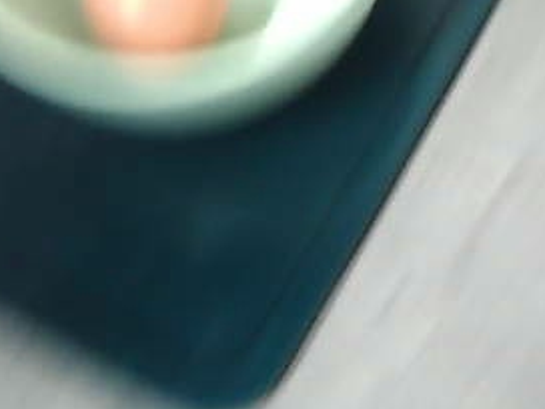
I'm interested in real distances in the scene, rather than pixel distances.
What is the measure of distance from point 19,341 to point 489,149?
0.157 metres

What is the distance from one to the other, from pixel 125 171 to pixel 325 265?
7.3 cm

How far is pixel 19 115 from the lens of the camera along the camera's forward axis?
0.314 metres

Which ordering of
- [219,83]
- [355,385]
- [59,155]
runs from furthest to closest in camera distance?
[59,155], [355,385], [219,83]

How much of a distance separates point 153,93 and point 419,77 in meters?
0.091

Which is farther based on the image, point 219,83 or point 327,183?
point 327,183

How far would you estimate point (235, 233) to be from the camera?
0.285m

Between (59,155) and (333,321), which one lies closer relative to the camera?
(333,321)

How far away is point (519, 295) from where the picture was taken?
26.5 cm

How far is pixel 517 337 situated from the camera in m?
0.261

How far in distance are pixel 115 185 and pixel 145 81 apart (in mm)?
62

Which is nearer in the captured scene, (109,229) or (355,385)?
(355,385)

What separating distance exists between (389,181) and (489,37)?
63 millimetres

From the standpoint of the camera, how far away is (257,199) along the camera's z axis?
0.945ft

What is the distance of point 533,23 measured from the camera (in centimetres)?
29.7

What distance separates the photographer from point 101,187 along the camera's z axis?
29.9 cm

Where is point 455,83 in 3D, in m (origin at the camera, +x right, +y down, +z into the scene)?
(0.060, -0.040, 0.294)

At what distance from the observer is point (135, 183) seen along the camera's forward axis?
0.298 meters

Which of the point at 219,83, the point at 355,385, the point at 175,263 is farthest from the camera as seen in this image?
the point at 175,263

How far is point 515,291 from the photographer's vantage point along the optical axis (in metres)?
0.266

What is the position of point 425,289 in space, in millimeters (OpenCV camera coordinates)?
(46, 26, 271)

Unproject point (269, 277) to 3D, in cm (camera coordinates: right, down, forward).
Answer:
(-0.1, 2.2, 27.8)
